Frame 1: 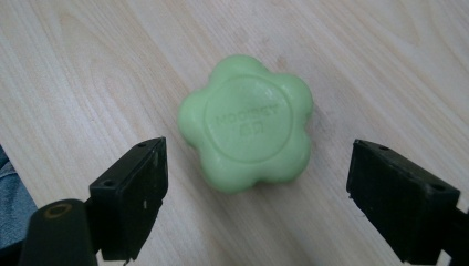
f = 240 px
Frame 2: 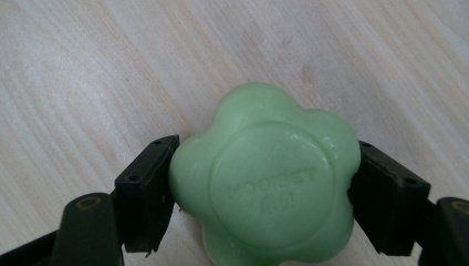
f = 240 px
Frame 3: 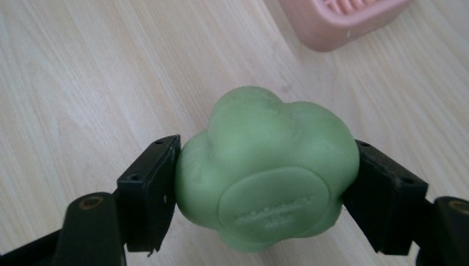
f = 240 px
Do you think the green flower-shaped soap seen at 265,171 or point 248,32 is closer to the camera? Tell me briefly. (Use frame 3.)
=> The green flower-shaped soap seen at 265,171.
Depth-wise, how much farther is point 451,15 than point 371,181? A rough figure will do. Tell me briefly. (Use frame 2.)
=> Around 4 centimeters, I think.
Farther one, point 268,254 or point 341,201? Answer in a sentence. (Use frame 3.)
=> The farther one is point 268,254.
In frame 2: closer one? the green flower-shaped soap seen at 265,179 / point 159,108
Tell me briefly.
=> Looks like the green flower-shaped soap seen at 265,179.
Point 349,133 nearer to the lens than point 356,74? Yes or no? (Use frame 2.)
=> Yes
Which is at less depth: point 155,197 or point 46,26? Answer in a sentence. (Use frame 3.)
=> Point 155,197 sits closer.
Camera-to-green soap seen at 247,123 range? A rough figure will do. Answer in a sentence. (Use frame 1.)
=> That's 10 centimeters.
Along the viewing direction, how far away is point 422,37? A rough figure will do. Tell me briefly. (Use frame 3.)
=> Roughly 18 centimeters.
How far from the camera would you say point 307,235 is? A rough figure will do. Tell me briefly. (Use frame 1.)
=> Roughly 13 centimeters.
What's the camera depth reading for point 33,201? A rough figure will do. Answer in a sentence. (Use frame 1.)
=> Its depth is about 13 centimeters.
